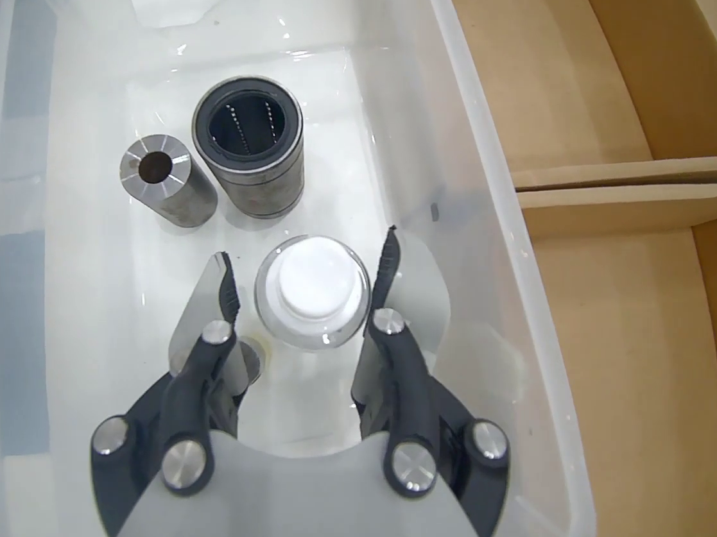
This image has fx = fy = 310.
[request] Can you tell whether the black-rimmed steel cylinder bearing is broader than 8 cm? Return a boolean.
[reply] False
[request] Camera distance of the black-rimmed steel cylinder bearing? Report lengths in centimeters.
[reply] 16
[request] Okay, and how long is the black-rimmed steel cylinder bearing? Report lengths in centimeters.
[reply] 7
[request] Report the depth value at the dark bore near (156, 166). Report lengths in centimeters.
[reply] 16
